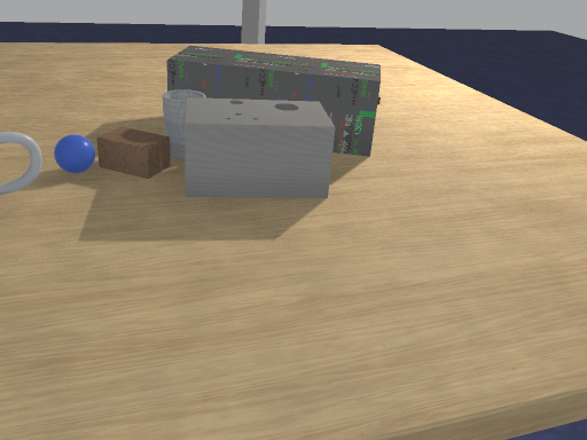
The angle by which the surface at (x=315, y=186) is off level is 90 degrees.
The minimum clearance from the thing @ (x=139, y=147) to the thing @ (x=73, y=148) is 0.5 cm.
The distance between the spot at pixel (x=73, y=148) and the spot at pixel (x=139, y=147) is 6.3 cm.
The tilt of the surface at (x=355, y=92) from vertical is 0 degrees.
